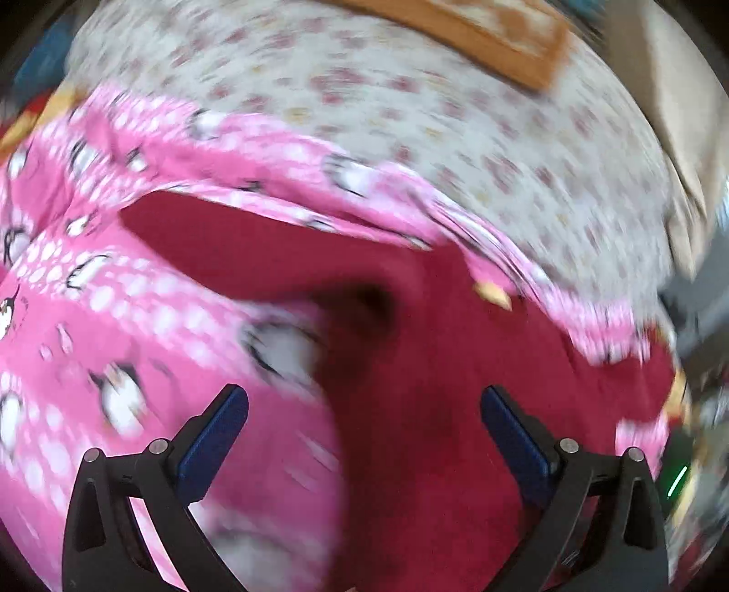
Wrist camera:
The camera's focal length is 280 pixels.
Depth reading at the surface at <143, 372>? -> 12.3 cm
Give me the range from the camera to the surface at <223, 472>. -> 11.1 cm
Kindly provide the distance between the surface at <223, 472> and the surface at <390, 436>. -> 9.5 cm
